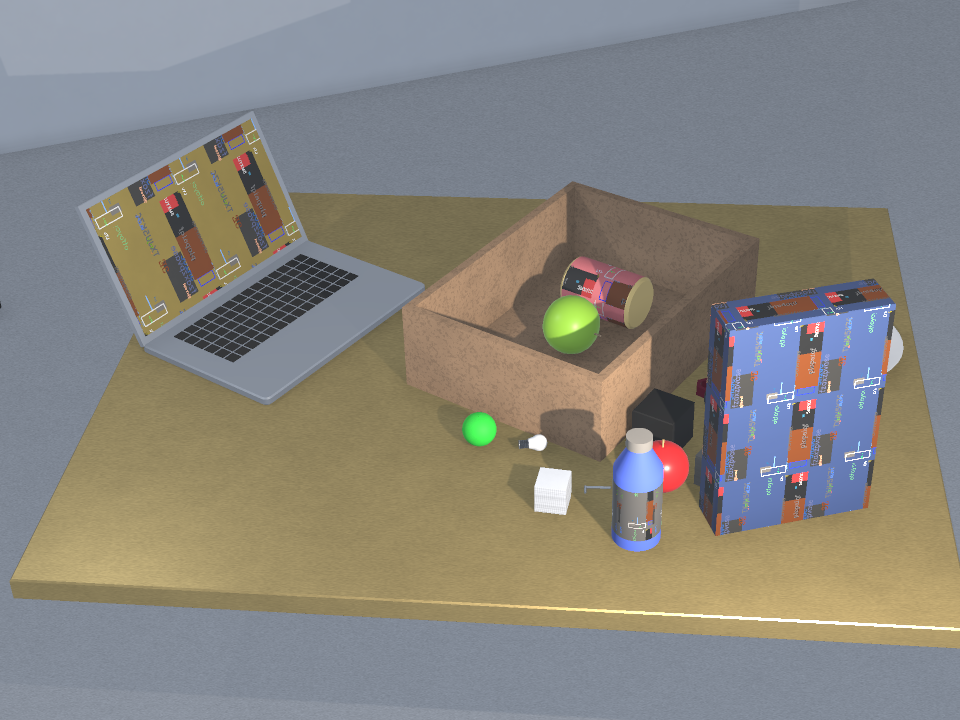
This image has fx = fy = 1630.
How distant is pixel [679, 486] from pixel [773, 194]? [cm]
=> 205
Farther one, the can near [609, 291] or pixel [773, 194]?
=> pixel [773, 194]
Which one's nearer, the ball near [479, 429] or pixel [55, 370]?
=> ball near [479, 429]
